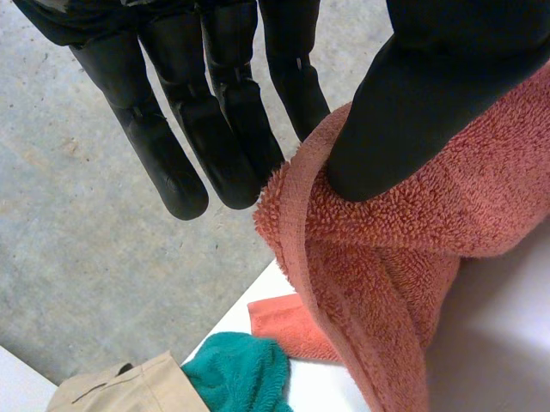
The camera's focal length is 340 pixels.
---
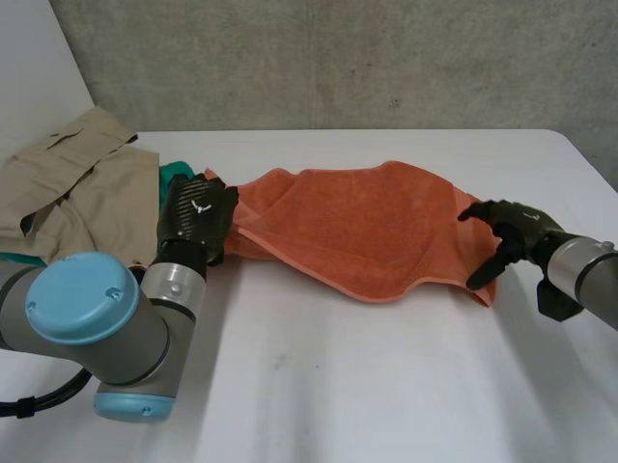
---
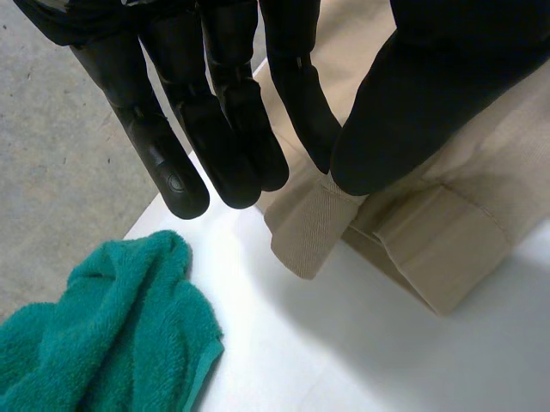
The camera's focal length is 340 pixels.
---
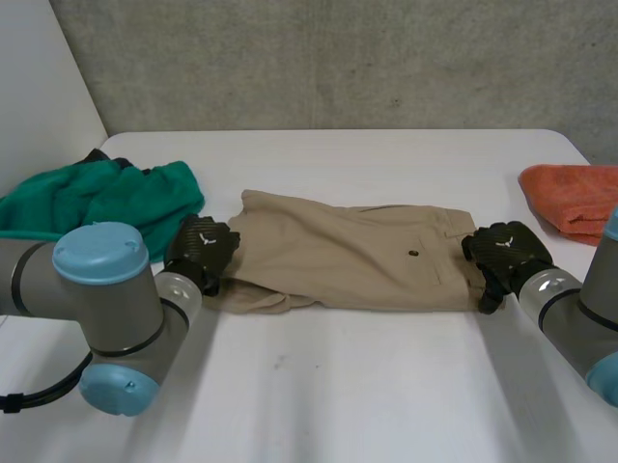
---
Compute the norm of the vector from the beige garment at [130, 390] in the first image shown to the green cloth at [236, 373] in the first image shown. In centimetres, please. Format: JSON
{"answer_cm": 12.3}
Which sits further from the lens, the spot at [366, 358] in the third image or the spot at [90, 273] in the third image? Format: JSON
{"answer": "spot at [90, 273] in the third image"}
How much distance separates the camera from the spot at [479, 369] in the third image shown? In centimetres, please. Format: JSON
{"answer_cm": 10.9}
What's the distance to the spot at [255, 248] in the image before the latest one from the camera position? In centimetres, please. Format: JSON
{"answer_cm": 24.5}
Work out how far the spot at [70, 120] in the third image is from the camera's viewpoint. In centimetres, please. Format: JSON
{"answer_cm": 54.1}
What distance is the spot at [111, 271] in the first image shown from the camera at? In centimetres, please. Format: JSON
{"answer_cm": 60.2}
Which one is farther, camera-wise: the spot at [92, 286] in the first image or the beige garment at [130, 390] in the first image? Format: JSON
{"answer": "spot at [92, 286] in the first image"}
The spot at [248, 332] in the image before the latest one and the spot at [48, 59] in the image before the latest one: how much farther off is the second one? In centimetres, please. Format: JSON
{"answer_cm": 31.8}
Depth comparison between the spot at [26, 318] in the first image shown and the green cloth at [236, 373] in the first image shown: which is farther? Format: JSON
{"answer": "spot at [26, 318] in the first image shown"}
